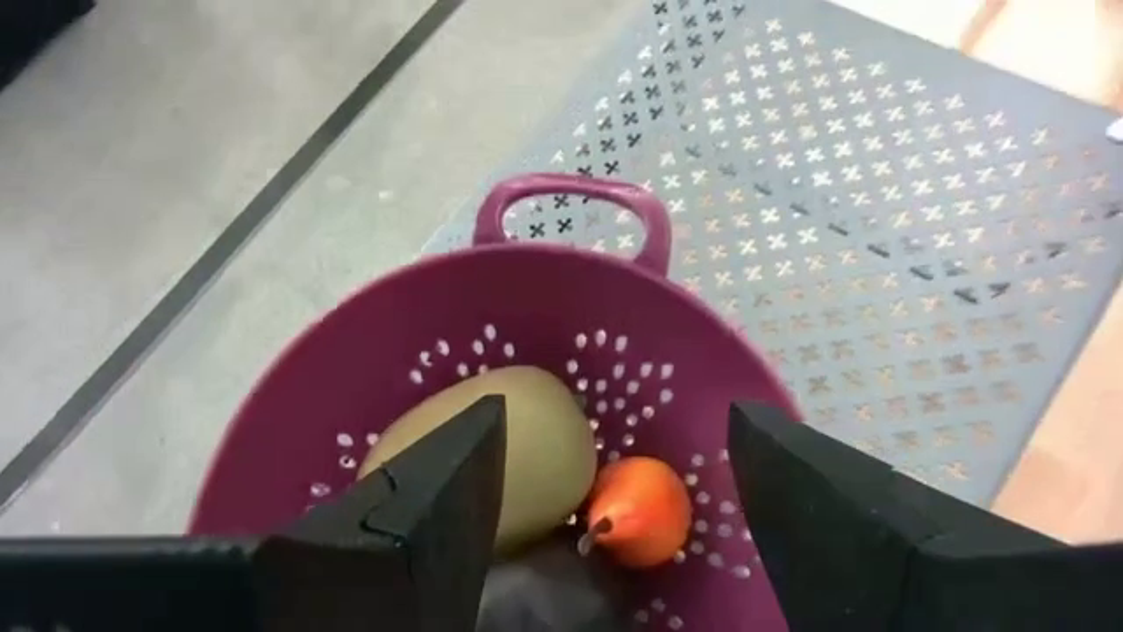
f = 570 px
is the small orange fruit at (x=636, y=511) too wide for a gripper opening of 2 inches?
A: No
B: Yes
A
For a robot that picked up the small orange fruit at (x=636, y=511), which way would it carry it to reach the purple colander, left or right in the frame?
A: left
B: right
A
